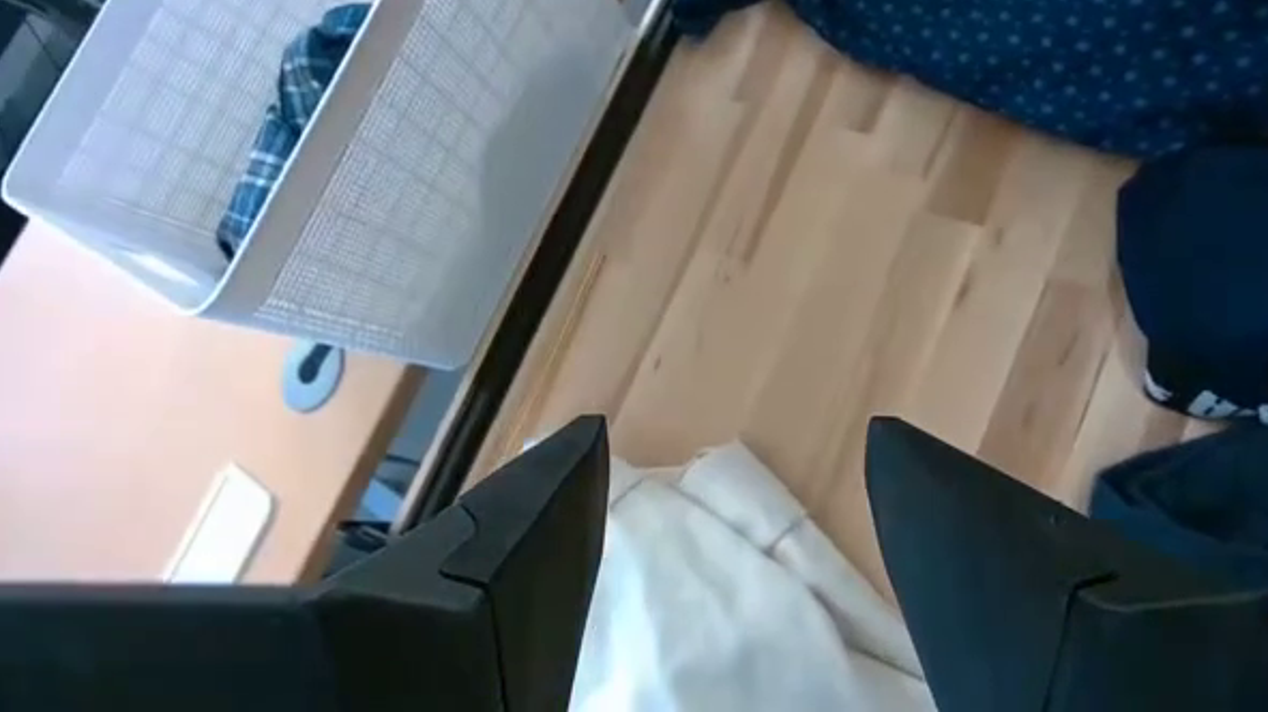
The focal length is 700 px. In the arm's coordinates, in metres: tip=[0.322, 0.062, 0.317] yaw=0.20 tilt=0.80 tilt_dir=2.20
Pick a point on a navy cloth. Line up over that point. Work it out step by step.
Navy cloth: pixel (1219, 498)
Spot straight below the gripper: (936, 555)
Gap right in the picture ≈ 0.134 m
Gap up in the picture ≈ 0.021 m
Picture right, in the arm's axes = (cos(yaw), sin(yaw)) = (cos(0.20), sin(0.20)) = (0.980, 0.199)
Picture up, in the arm's axes = (-sin(yaw), cos(yaw)) = (-0.199, 0.980)
Move = gap right * picture right + gap up * picture up = 0.134 * (0.980, 0.199) + 0.021 * (-0.199, 0.980) = (0.127, 0.047) m
New position = tip + move = (0.322, 0.062) + (0.127, 0.047) = (0.449, 0.109) m
Distance to move = sqrt(0.127^2 + 0.047^2) = 0.135 m
Already lined up (within 0.02 m)? 0.135 >= 0.02, so no
